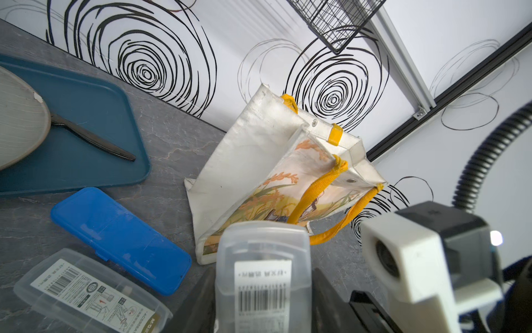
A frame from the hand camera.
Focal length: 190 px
Tell me how far into the scene the blue case at x=124, y=241 sits, measured from the camera.
Options: 0.222 metres | 0.352 metres | 0.558 metres | 0.140 metres
Answer: 0.222 metres
What is the longest measurement of the blue case at x=124, y=241?
Options: 0.084 metres | 0.159 metres | 0.300 metres | 0.567 metres
Answer: 0.159 metres
Estimate how far from the lens the labelled frosted case at x=263, y=285 is.
Options: 0.283 metres | 0.184 metres | 0.120 metres | 0.078 metres
Answer: 0.078 metres
